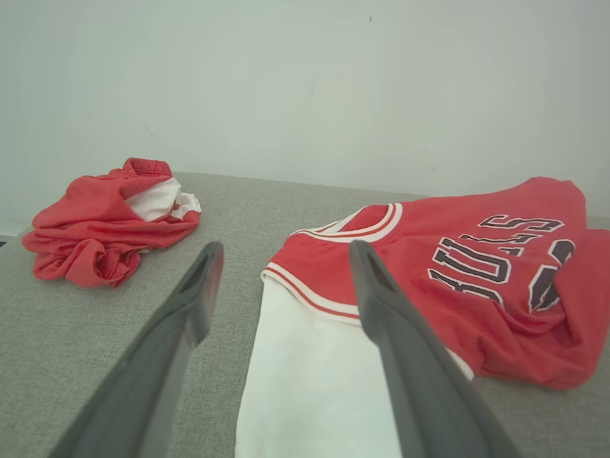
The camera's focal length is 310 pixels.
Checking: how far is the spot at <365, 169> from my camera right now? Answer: 66.5 cm
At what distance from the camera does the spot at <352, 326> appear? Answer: 23.7 cm
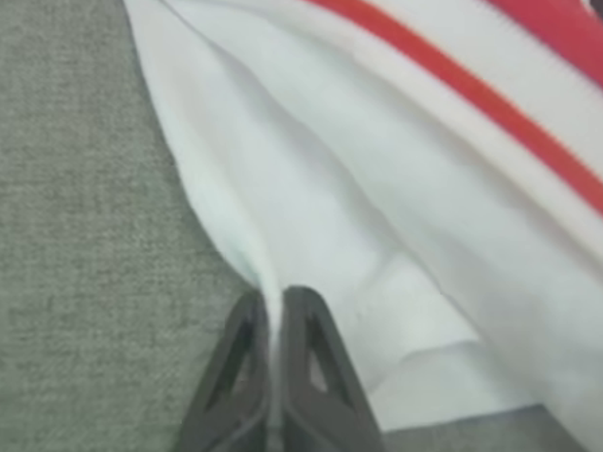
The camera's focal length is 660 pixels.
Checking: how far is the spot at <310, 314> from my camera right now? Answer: 10.1 cm
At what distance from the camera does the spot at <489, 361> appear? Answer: 11.0 cm
